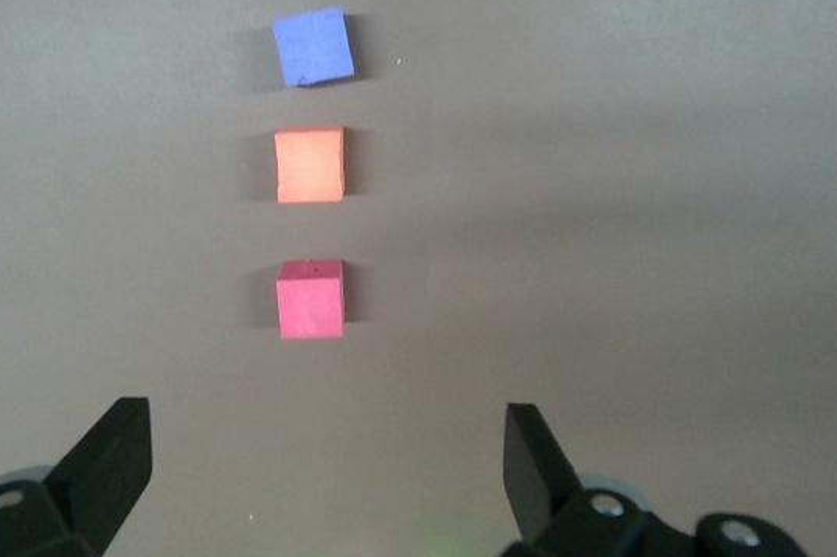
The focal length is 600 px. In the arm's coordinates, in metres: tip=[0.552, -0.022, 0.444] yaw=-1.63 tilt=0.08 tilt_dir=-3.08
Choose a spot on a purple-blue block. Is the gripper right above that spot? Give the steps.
Purple-blue block: at (311, 39)
Spot straight below the gripper: (352, 195)
Error right in the image ≈ -0.031 m
Error up in the image ≈ 0.147 m
Image right, in the arm's axes = (cos(yaw), sin(yaw)) = (cos(-1.63), sin(-1.63)) = (-0.059, -0.998)
Image up, in the arm's axes = (-sin(yaw), cos(yaw)) = (0.998, -0.059)
Move = error right · image right + error up · image up = -0.031 · (-0.059, -0.998) + 0.147 · (0.998, -0.059) = (0.149, 0.022) m
Goal = tip + move = (0.552, -0.022) + (0.149, 0.022) = (0.701, 0.000) m
Length of the move = √(0.149² + 0.022²) = 0.151 m
Lined up (within 0.02 m)? 0.151 ≥ 0.02, so no
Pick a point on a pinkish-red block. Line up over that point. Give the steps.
Pinkish-red block: at (308, 284)
Spot straight below the gripper: (352, 195)
Error right in the image ≈ -0.043 m
Error up in the image ≈ -0.076 m
Image right, in the arm's axes = (cos(yaw), sin(yaw)) = (cos(-1.63), sin(-1.63)) = (-0.059, -0.998)
Image up, in the arm's axes = (-sin(yaw), cos(yaw)) = (0.998, -0.059)
Move = error right · image right + error up · image up = -0.043 · (-0.059, -0.998) + (-0.076) · (0.998, -0.059) = (-0.073, 0.047) m
Goal = tip + move = (0.552, -0.022) + (-0.073, 0.047) = (0.479, 0.025) m
Length of the move = √((-0.073)² + 0.047²) = 0.087 m
Lined up already (within 0.02 m)? 0.087 ≥ 0.02, so no
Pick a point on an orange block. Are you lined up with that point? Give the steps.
Orange block: at (308, 152)
Spot straight below the gripper: (352, 195)
Error right in the image ≈ -0.037 m
Error up in the image ≈ 0.049 m
Image right, in the arm's axes = (cos(yaw), sin(yaw)) = (cos(-1.63), sin(-1.63)) = (-0.059, -0.998)
Image up, in the arm's axes = (-sin(yaw), cos(yaw)) = (0.998, -0.059)
Move = error right · image right + error up · image up = -0.037 · (-0.059, -0.998) + 0.049 · (0.998, -0.059) = (0.051, 0.034) m
Goal = tip + move = (0.552, -0.022) + (0.051, 0.034) = (0.603, 0.012) m
Length of the move = √(0.051² + 0.034²) = 0.061 m
Lined up (within 0.02 m)? 0.061 ≥ 0.02, so no
